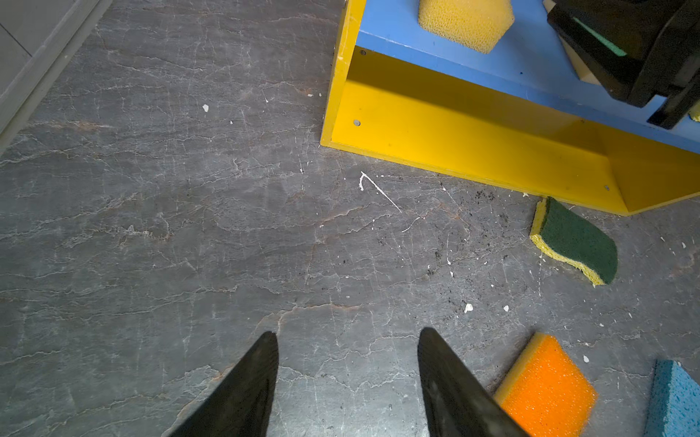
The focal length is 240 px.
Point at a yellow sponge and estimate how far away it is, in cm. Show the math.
Location: (472, 23)
Endpoints: (421, 26), (509, 26)
Size in pixels = 509 - 421 = 88 px
Actual size: about 7.0 cm
Distance from the camera = focal length * actual size / size in pixels = 240 * 7.0 / 88 = 19.1 cm
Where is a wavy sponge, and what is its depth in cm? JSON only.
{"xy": [565, 235], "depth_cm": 32.7}
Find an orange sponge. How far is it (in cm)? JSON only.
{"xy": [545, 393], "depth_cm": 24.7}
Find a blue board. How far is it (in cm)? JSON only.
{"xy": [526, 69], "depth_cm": 22.3}
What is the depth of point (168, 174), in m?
0.26
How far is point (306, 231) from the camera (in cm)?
27.0
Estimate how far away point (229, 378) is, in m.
0.07
